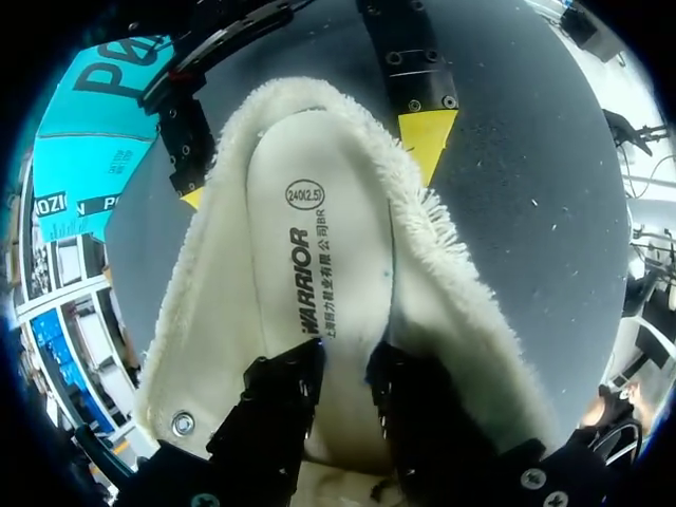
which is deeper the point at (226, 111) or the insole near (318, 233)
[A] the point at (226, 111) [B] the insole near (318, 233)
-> A
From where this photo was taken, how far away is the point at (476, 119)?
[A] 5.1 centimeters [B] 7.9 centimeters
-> B
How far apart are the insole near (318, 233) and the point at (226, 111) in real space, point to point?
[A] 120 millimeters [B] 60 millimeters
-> A
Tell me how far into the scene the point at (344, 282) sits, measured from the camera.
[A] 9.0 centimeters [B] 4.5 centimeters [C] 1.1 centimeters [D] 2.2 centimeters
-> A
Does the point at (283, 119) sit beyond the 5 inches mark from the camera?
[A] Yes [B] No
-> B
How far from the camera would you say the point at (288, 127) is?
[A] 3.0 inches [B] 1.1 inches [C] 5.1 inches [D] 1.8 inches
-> A
